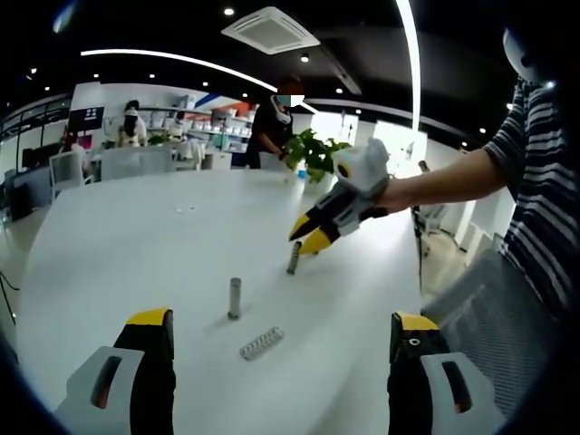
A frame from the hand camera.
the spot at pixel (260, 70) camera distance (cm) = 357.4
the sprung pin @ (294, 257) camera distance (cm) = 30.3
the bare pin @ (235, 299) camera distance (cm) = 19.3
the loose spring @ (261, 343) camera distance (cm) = 17.8
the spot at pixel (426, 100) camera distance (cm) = 282.8
